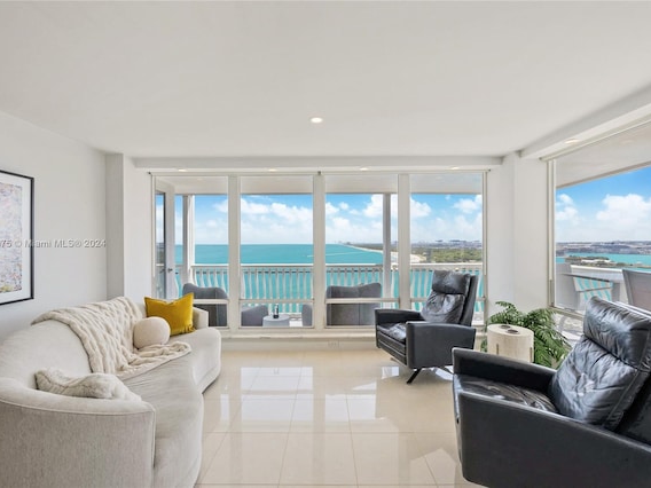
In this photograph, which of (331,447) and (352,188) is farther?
(352,188)

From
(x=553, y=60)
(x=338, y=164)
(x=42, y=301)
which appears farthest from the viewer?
(x=338, y=164)

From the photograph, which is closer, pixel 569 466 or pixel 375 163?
pixel 569 466

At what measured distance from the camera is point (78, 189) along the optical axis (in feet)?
11.1

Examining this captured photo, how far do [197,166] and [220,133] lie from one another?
1.10 m

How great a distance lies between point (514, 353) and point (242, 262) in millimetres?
3360

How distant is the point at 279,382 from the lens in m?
3.28

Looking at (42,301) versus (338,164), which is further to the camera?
(338,164)

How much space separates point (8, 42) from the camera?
168cm

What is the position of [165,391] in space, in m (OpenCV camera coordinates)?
(-1.06, 0.97, 2.14)

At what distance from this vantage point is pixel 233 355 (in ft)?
13.3

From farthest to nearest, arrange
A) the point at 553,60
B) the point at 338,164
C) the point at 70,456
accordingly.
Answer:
1. the point at 338,164
2. the point at 553,60
3. the point at 70,456

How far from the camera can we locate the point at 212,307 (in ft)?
14.7

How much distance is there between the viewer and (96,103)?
243 centimetres

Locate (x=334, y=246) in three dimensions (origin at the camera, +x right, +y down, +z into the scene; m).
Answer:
(0.12, 0.04, 4.51)

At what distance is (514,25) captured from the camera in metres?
1.58

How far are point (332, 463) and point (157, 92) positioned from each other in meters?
2.75

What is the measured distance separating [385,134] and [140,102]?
2.10 m

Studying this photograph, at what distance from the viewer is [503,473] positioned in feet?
5.12

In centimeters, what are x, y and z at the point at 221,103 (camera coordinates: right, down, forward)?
(-78, -106, 244)

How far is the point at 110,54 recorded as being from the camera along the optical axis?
1.79 metres

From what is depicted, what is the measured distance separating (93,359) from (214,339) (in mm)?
1117

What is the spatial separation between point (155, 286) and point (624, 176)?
5392 millimetres
